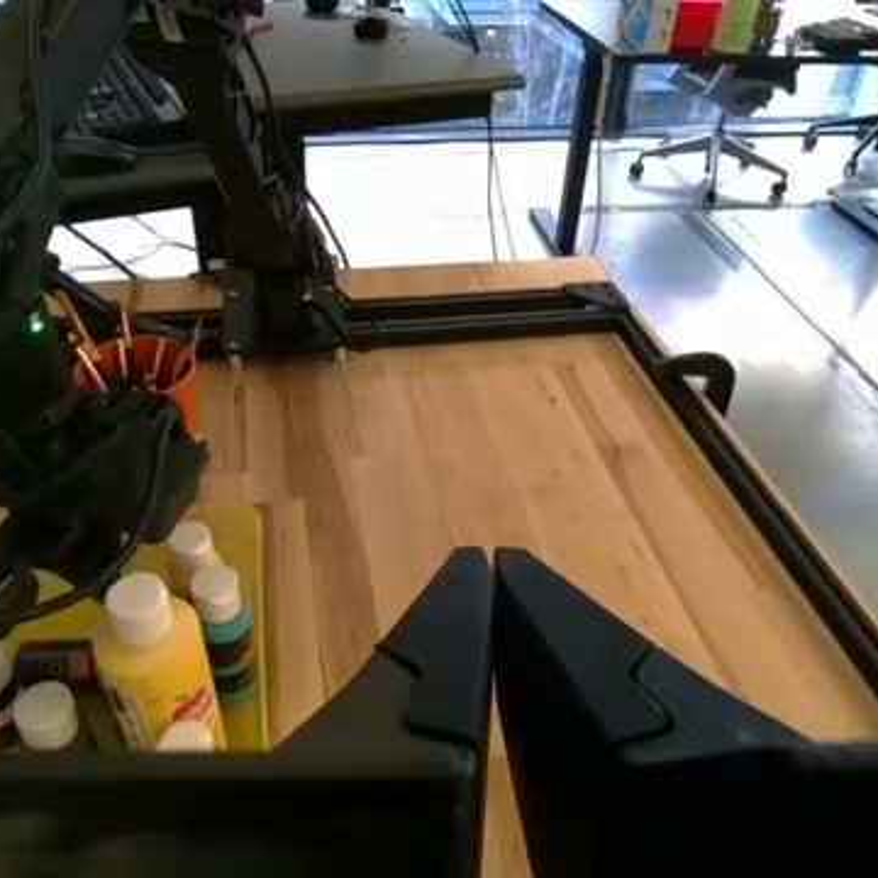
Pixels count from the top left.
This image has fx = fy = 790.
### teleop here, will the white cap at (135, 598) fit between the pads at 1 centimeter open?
Nope

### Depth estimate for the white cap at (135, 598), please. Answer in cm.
35.9 centimeters, roughly.

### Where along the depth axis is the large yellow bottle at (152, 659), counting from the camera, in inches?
The large yellow bottle at (152, 659) sits about 14.2 inches away.

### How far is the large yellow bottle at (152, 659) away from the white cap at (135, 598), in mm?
I'd say 30 millimeters.

